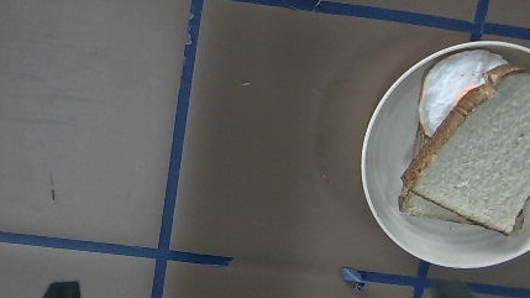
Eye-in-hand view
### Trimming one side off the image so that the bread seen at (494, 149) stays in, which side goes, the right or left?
left

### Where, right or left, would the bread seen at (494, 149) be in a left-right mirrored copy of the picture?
left

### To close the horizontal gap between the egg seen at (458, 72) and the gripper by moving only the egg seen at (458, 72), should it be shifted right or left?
left

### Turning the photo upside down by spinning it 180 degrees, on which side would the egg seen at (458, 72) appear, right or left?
left

